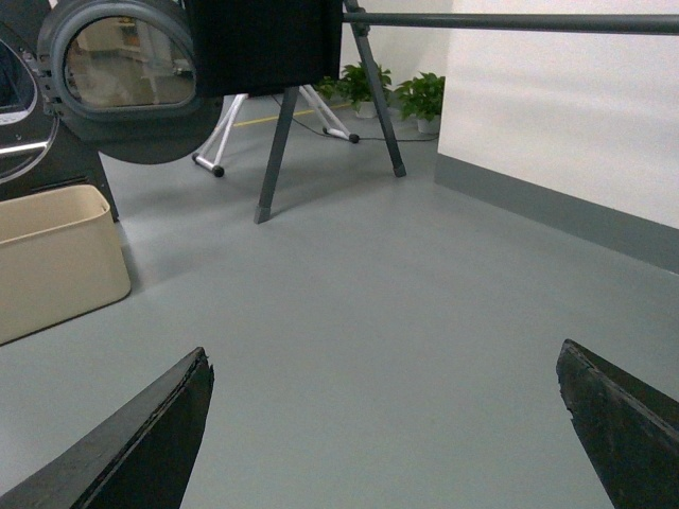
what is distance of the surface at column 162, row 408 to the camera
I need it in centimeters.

7.7 cm

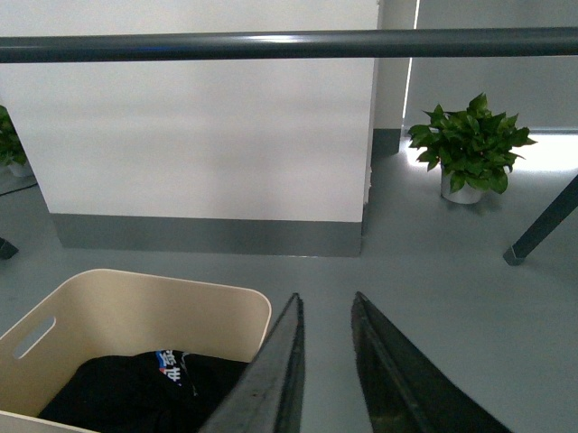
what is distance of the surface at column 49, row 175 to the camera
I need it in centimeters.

95.8 cm

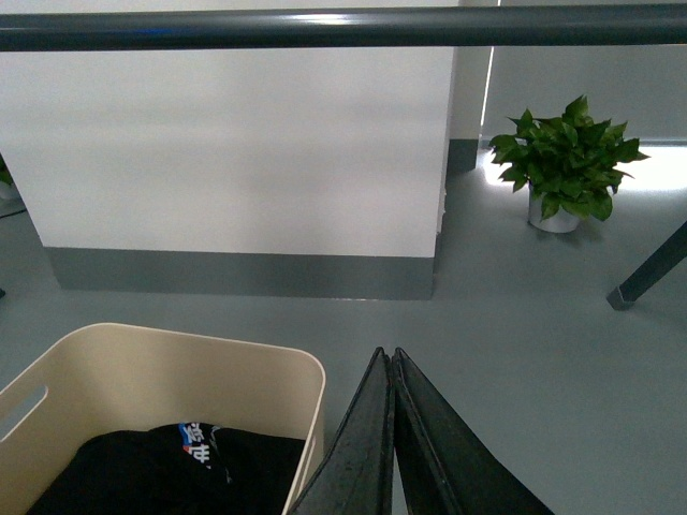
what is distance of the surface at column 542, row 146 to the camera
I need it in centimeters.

111.2 cm

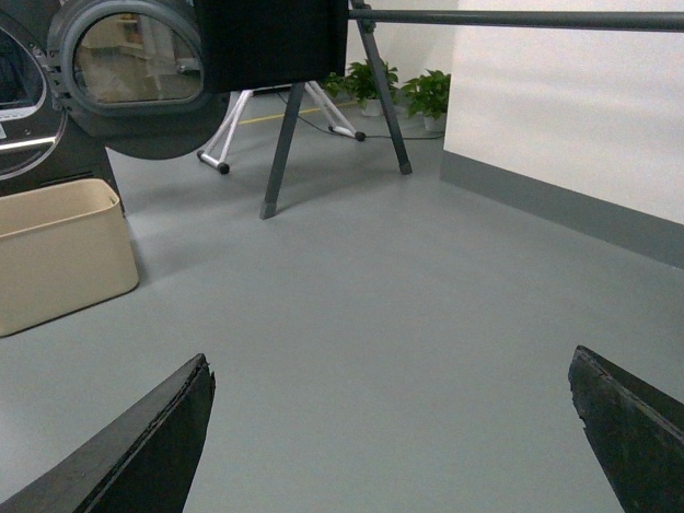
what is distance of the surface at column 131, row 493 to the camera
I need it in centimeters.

6.9 cm

